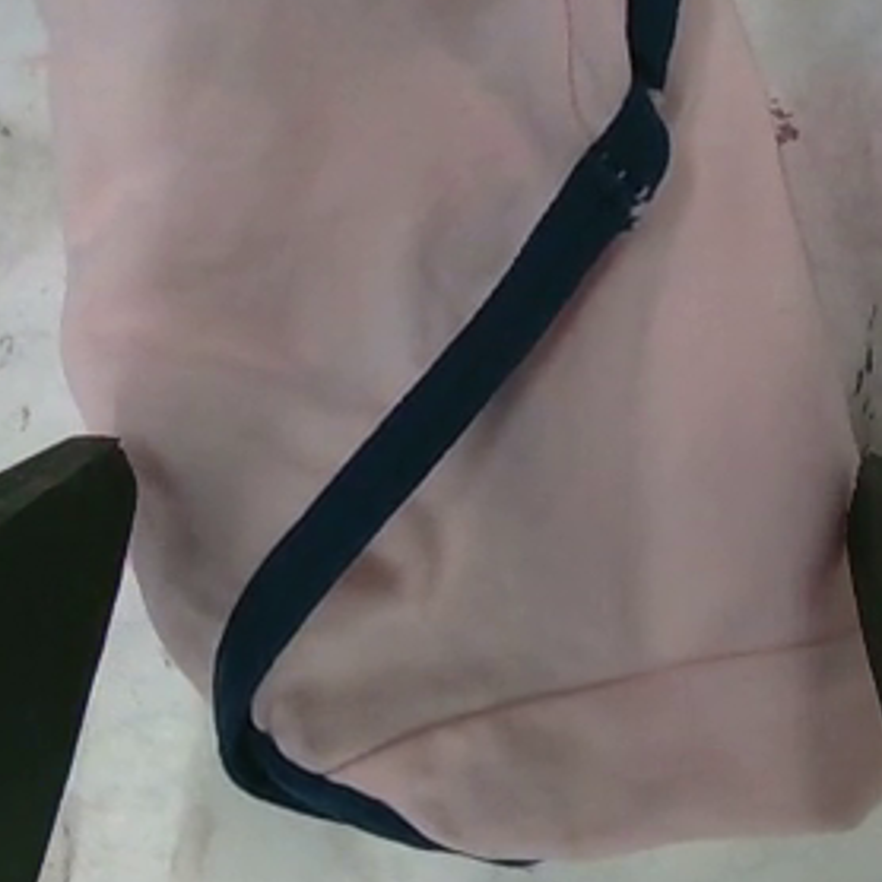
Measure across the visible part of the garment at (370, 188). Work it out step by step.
Real size ≈ 8.6 cm
Endpoints: (70, 259), (761, 96)
Size in the image = √((761 - 70)² + (259 - 96)²) = 710 px
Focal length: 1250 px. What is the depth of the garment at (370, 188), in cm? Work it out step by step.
Depth = focal length × real size / size in the image = 1250 × 8.6 / 710 = 15.1 cm
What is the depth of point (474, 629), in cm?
15.8
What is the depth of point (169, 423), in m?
0.15
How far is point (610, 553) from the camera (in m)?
0.15
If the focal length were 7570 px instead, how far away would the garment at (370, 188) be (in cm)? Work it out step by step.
Depth = focal length × real size / size in the image = 7570 × 8.6 / 710 = 91.7 cm
